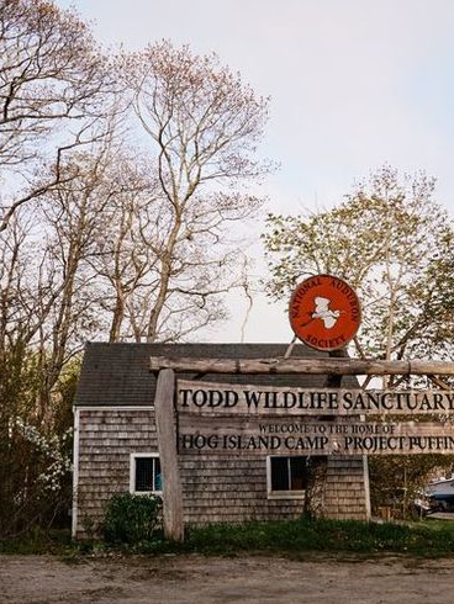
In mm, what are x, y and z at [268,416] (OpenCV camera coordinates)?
(751, 2071, 13838)

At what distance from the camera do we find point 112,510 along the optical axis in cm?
1396

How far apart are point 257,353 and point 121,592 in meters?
13.9

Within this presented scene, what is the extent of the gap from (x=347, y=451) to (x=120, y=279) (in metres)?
21.1

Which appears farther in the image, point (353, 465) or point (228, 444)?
point (353, 465)

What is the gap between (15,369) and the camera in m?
14.9

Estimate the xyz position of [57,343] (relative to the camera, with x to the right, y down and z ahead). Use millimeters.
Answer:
(-7108, 1730, 32125)

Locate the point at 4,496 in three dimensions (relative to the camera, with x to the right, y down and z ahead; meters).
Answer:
(-4.17, 3.64, 14.44)

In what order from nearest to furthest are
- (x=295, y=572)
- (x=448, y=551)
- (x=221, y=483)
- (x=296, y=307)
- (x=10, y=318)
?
1. (x=295, y=572)
2. (x=448, y=551)
3. (x=296, y=307)
4. (x=221, y=483)
5. (x=10, y=318)

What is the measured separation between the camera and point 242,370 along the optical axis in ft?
45.9

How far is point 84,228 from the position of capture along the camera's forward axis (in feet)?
105

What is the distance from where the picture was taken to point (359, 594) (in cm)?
876

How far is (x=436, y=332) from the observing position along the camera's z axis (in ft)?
103

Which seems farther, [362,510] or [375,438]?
[362,510]

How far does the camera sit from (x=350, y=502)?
63.4ft

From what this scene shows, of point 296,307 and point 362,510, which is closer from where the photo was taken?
point 296,307

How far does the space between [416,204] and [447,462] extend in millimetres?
12070

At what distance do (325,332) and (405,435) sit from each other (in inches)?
100

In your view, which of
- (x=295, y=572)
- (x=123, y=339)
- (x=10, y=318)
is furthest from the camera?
(x=123, y=339)

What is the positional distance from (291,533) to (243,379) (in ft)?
26.1

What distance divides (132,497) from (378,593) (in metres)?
6.35

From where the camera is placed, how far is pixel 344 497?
19.3 meters

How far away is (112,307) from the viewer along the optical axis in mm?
33799
